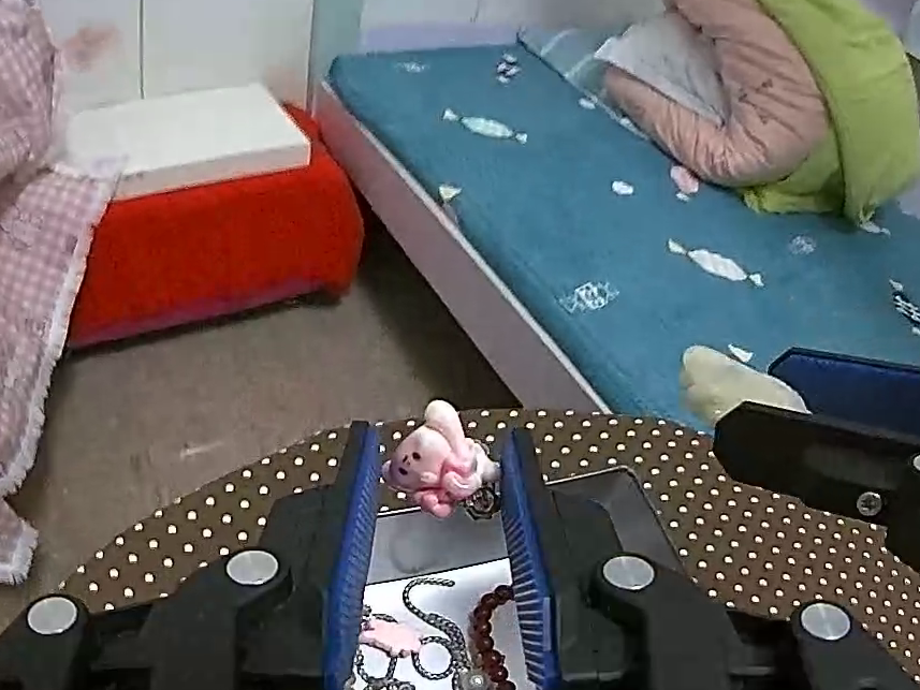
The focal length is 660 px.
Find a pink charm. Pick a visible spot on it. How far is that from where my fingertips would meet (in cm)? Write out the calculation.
Where the fingertips would meet: pixel (437, 452), depth ≈ 13.1 cm
Pink charm: pixel (440, 463), depth ≈ 12.6 cm
Forward = object depth - fingertip depth = 12.6 - 13.1 = -0.5 cm
Right of the fingertips ≈ 0.1 cm
Down from the fingertips ≈ 0.1 cm
Straight-line distance = √(forward² + right² + down²) = √((-0.5)² + 0.1² + 0.1²) = 0.5 cm
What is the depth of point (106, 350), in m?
1.20
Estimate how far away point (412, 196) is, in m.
1.13
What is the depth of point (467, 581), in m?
0.27
